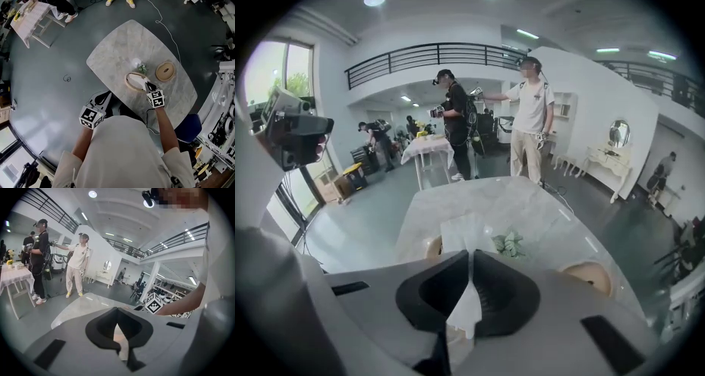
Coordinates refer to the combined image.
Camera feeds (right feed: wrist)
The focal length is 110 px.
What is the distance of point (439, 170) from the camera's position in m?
2.527

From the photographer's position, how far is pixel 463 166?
5.613 ft

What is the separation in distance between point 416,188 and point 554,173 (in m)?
2.937

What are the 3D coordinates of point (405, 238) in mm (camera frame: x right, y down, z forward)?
(-213, 167, 328)

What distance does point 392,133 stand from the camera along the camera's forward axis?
177.46 inches

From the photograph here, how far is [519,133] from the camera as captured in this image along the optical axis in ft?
4.298

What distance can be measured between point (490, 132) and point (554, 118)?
6.257 feet

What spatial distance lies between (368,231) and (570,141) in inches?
178.13

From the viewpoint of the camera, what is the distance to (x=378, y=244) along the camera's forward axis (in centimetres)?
105.7

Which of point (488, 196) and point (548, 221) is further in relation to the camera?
point (488, 196)

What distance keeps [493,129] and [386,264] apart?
13.172 ft

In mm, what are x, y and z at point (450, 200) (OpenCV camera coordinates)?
(-85, 54, 485)

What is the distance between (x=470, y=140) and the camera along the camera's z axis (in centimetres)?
152.5

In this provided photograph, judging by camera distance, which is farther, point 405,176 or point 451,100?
point 405,176

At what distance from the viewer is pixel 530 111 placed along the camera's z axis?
1072 mm

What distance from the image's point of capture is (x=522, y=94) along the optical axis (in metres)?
1.047
